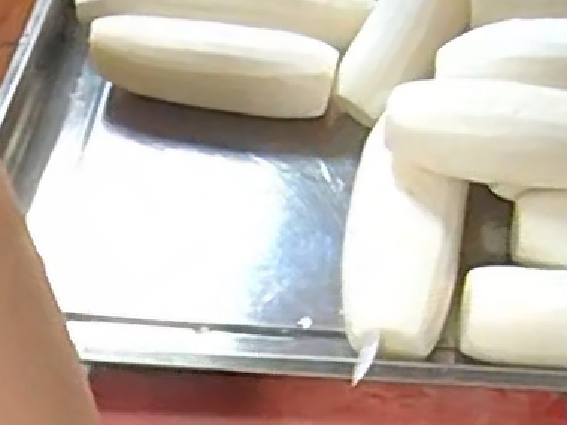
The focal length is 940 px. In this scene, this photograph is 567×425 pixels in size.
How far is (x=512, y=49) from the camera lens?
65.2cm

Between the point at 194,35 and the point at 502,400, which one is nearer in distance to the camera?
the point at 502,400

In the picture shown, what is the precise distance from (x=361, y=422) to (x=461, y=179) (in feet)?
0.580

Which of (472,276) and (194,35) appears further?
(194,35)

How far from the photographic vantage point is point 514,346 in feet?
1.878

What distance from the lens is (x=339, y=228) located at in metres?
0.698

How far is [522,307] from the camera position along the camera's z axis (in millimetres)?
578

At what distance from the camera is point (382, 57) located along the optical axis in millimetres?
754

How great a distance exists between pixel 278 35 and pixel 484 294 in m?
0.277

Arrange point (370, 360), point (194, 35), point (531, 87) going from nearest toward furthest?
point (370, 360) → point (531, 87) → point (194, 35)

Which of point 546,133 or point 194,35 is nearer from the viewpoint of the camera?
point 546,133

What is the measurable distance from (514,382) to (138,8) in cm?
40.8

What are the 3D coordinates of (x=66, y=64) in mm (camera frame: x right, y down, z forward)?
(-177, -122, 783)

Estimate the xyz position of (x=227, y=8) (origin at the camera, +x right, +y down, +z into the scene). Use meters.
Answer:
(-0.044, -0.163, 0.745)

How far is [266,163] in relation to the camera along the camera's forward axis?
73.6 centimetres

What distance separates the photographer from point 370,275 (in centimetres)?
59.3

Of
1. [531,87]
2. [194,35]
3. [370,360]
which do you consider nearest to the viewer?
[370,360]

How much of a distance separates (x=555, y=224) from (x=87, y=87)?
396 millimetres

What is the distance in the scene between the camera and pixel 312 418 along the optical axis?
0.574 m

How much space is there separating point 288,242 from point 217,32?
176mm

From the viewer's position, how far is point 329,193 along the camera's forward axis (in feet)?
2.349

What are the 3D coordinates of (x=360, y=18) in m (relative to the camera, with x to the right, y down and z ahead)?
(0.064, -0.162, 0.771)

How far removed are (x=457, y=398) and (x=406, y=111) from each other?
0.189 m
